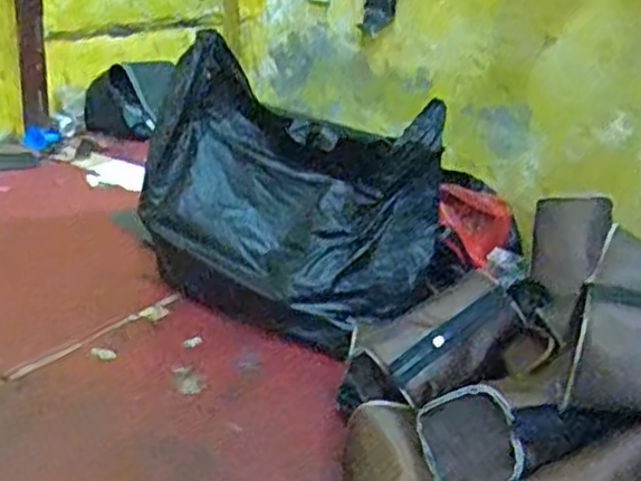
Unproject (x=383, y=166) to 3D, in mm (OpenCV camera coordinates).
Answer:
(118, -138, 1456)

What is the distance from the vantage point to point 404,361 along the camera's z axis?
1108mm

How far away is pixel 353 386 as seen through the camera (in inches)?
48.92

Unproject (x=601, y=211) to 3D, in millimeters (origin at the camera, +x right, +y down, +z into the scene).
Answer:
(570, -59, 1569)

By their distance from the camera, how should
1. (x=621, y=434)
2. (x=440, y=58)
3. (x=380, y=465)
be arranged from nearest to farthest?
1. (x=621, y=434)
2. (x=380, y=465)
3. (x=440, y=58)

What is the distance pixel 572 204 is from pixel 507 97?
270 millimetres

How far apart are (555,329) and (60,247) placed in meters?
1.229

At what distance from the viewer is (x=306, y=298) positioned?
1.438m

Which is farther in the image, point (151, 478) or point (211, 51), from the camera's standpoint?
point (211, 51)

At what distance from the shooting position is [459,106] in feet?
5.947

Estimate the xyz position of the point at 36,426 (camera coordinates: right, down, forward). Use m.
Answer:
(-0.427, 0.280, 1.168)

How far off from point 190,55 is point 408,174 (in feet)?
1.820

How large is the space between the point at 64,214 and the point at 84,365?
759 mm

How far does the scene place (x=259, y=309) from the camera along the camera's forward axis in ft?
5.026

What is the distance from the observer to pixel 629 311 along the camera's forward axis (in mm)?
841

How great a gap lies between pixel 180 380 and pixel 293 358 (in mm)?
268

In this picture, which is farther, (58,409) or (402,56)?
(402,56)

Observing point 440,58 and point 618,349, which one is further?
point 440,58

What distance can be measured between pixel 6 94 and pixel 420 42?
1.588 m

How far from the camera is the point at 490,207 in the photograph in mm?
1688

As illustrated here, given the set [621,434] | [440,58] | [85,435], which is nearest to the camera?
[621,434]

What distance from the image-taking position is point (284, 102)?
80.50 inches

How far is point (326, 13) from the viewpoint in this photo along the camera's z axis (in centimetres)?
191.9
